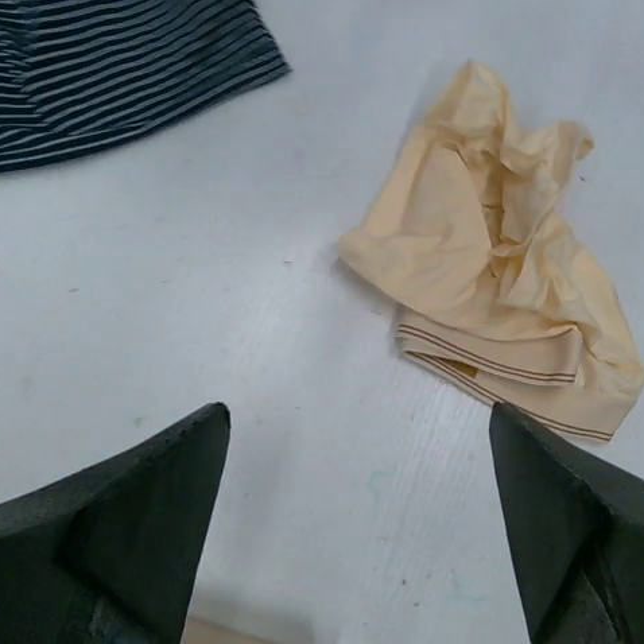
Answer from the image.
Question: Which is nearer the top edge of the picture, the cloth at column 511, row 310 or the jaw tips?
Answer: The cloth at column 511, row 310.

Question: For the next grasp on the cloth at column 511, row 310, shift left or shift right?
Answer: Right.

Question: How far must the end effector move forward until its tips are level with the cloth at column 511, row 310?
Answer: 6.0 in.

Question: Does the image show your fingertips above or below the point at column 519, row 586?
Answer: Above.

